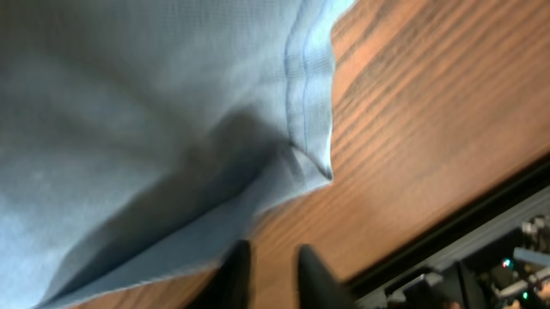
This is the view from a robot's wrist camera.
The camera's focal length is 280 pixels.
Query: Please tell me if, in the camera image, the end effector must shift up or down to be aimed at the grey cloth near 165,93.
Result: Up, in its own frame.
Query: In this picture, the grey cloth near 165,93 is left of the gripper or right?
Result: I'd say left.
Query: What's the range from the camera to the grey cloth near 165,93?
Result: Depth: 8.1 cm.
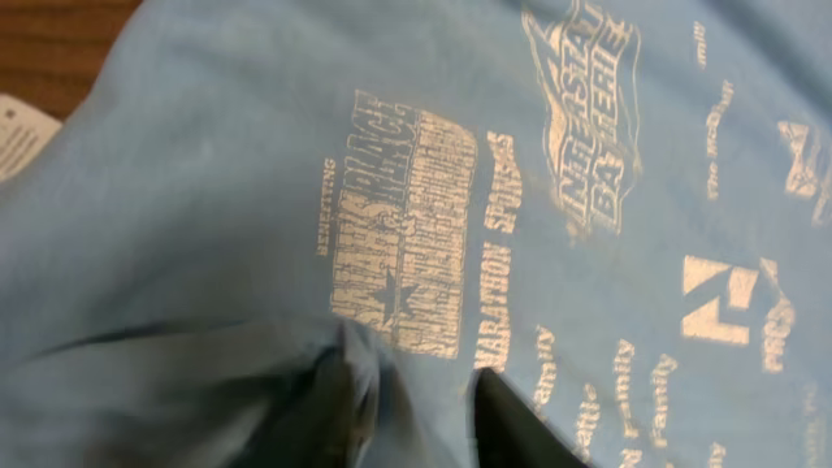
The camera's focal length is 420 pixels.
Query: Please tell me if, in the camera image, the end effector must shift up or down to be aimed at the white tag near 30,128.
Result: Up, in its own frame.
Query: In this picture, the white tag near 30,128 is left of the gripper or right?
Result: I'd say left.
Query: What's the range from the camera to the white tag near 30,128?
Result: Depth: 12.4 cm.
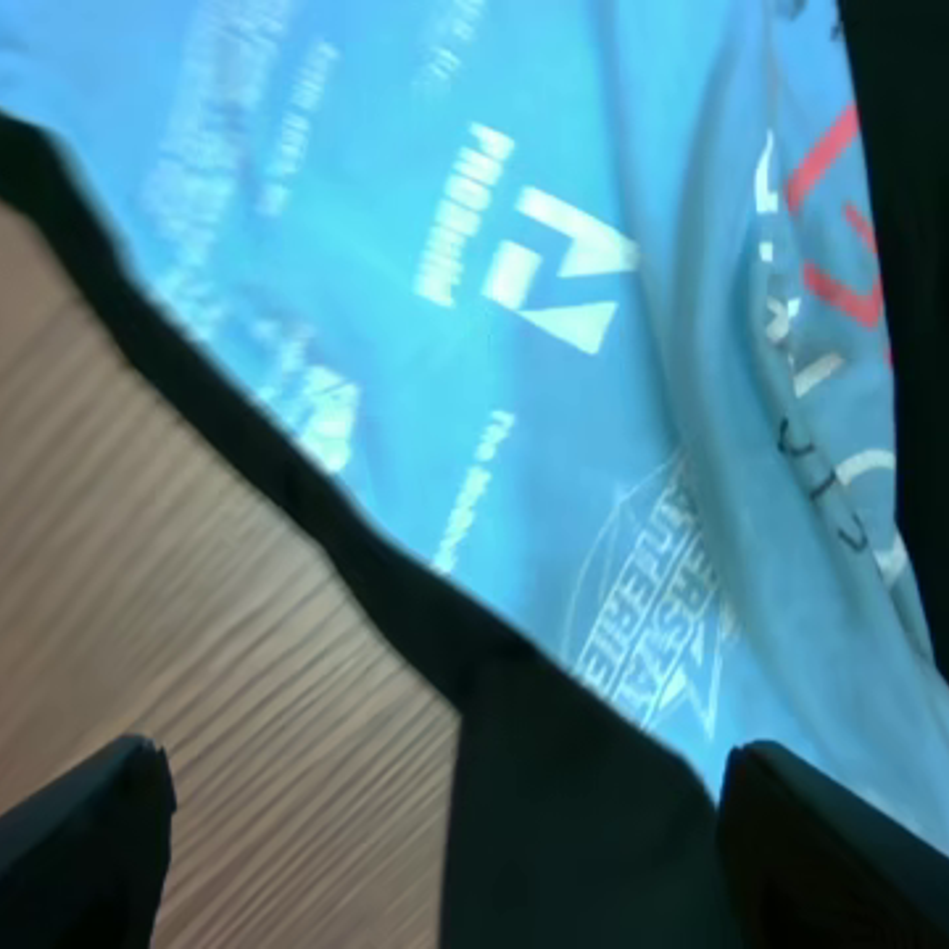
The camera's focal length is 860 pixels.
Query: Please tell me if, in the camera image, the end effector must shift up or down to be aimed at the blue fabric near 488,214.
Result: Up, in its own frame.
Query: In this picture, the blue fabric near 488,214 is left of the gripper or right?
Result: I'd say right.
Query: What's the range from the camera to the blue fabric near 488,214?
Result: Depth: 26.7 cm.
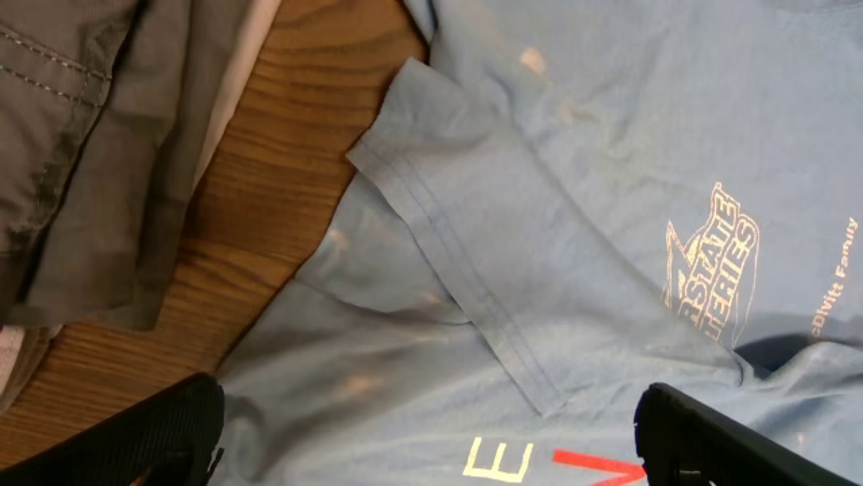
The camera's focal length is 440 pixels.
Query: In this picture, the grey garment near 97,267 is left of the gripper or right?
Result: I'd say left.
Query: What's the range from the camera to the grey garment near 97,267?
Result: Depth: 13.0 cm.
